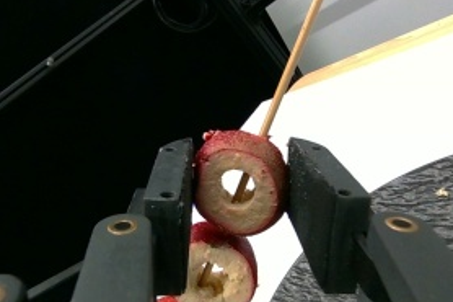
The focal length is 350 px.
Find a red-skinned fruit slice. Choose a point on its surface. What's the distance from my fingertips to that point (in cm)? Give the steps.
Where the fingertips would meet: pixel (238, 173), depth ≈ 11.2 cm
Red-skinned fruit slice: pixel (237, 151), depth ≈ 8.7 cm
Forward = object depth - fingertip depth = 8.7 - 11.2 = -2.5 cm
Right of the fingertips ≈ -0.2 cm
Down from the fingertips ≈ -0.7 cm
Total distance = sqrt(forward^2 + right^2 + down^2) = sqrt((-2.5)^2 + (-0.2)^2 + (-0.7)^2) = 2.6 cm
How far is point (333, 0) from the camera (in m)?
1.526
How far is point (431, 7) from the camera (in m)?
1.305
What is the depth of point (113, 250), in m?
0.061
